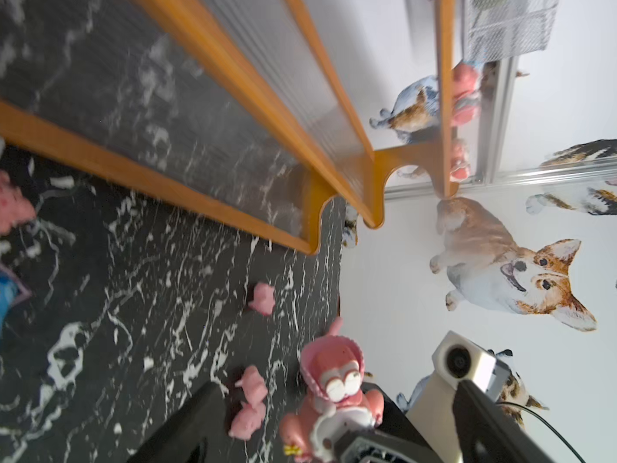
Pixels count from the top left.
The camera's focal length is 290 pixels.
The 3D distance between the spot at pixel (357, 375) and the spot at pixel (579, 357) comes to 70 cm.
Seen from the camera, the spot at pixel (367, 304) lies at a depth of 79 cm.
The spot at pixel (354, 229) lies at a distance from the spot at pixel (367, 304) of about 23 cm.
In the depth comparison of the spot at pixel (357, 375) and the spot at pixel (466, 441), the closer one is the spot at pixel (466, 441).
